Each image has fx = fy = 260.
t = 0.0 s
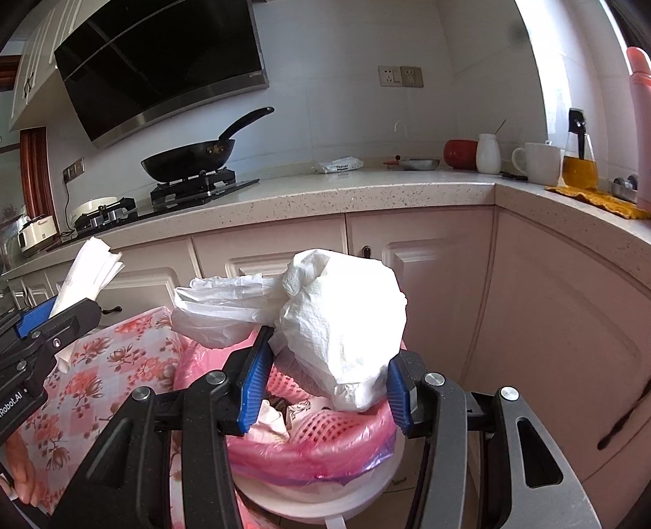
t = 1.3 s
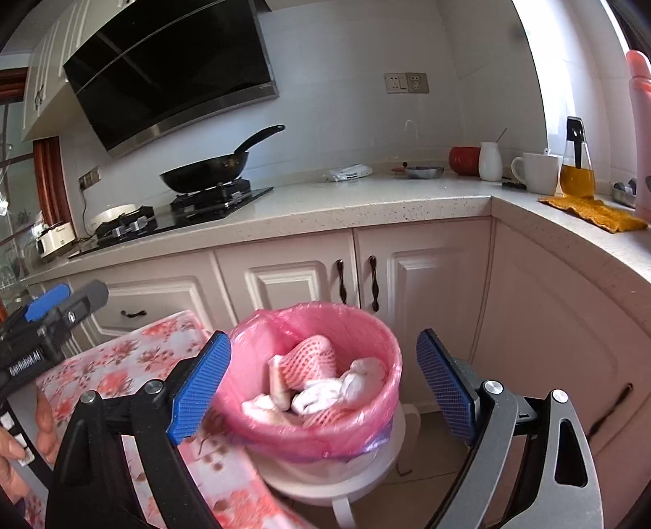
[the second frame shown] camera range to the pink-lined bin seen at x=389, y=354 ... 30.3 centimetres
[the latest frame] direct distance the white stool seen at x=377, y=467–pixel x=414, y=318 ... 34.3 centimetres
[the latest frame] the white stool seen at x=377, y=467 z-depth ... 31.9 centimetres
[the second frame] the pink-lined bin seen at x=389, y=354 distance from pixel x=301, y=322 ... 16.3 centimetres
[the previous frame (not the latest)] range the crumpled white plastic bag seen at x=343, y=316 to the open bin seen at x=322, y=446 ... 13.0 centimetres
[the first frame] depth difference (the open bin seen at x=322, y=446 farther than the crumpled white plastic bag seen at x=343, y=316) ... 6.3 centimetres
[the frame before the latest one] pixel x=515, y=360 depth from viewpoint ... 37.7 centimetres
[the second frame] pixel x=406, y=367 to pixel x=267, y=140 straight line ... 94.9 centimetres
